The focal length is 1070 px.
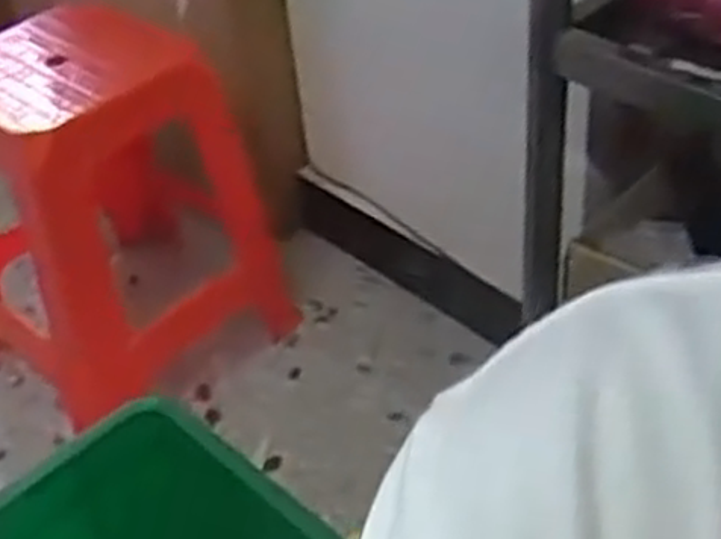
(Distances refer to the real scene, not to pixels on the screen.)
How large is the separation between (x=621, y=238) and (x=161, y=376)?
74.9cm

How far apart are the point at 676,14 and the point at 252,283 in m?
0.799

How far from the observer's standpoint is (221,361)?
5.154ft

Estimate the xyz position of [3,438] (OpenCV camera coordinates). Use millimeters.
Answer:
(-490, 231, 1465)

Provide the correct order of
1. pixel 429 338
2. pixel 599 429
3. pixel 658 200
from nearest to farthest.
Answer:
pixel 599 429 < pixel 658 200 < pixel 429 338

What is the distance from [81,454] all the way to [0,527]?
9.2 cm

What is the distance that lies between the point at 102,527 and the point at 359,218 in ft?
2.443

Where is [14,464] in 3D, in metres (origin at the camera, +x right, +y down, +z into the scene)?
(-0.468, 0.262, 1.444)

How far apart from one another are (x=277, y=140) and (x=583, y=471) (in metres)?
1.518

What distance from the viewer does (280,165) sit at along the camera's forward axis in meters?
1.686

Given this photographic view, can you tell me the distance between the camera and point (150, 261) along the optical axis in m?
1.714

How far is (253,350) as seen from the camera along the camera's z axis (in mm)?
1594

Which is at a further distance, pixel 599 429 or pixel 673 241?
pixel 673 241

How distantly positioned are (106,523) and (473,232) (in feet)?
2.191

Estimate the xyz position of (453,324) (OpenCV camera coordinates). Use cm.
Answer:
(13.6, 8.0, 158.9)

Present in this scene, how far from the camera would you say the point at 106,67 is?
1.272 metres

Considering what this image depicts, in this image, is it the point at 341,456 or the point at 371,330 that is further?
the point at 371,330

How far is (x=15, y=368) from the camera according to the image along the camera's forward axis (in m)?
1.596

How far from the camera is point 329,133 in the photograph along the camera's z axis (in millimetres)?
1651

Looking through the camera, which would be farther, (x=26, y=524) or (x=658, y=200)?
(x=658, y=200)

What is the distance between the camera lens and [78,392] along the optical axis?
145.7 cm

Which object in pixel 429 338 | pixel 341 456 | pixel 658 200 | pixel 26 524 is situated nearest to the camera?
pixel 26 524

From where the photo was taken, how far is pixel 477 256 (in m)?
1.489
